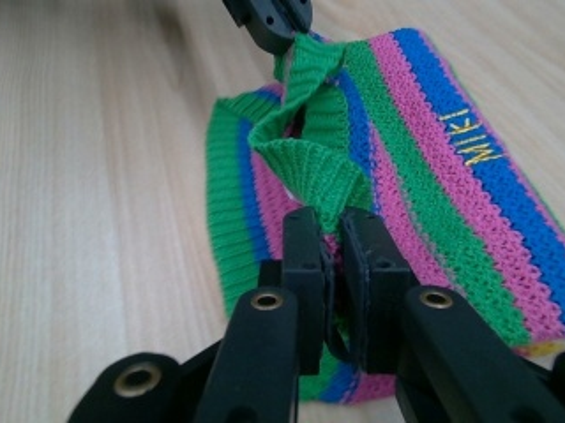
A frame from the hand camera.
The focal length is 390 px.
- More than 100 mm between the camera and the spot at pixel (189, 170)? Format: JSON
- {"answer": true}
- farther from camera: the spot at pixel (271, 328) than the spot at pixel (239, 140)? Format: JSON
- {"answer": false}
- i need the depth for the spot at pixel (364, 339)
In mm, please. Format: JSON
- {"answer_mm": 77}
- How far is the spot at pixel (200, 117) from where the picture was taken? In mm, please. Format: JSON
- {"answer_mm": 210}
